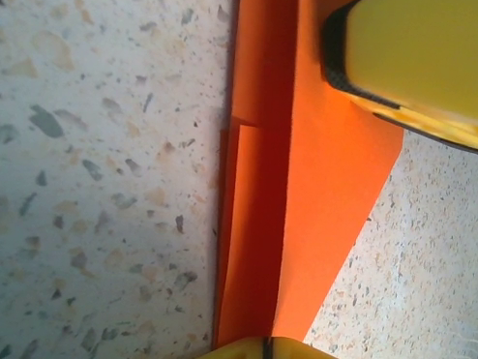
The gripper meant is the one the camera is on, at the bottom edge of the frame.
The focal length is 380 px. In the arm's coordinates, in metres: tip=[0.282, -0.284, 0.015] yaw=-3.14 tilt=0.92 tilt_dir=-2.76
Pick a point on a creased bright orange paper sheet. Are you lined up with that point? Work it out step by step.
Creased bright orange paper sheet: at (309, 162)
Where the gripper would land if lowered straight down: (251, 349)
Error right in the image ≈ 0.016 m
Error up in the image ≈ 0.047 m
Image right, in the arm's axes = (cos(yaw), sin(yaw)) = (cos(-3.14), sin(-3.14)) = (-1.000, -0.002)
Image up, in the arm's axes = (-sin(yaw), cos(yaw)) = (0.002, -1.000)
Move = error right * image right + error up * image up = 0.016 * (-1.000, -0.002) + 0.047 * (0.002, -1.000) = (-0.016, -0.047) m
Target = tip + move = (0.282, -0.284) + (-0.016, -0.047) = (0.266, -0.331) m
Length of the move = sqrt((-0.016)^2 + (-0.047)^2) = 0.050 m
Lined up (within 0.02 m)? 0.050 >= 0.02, so no
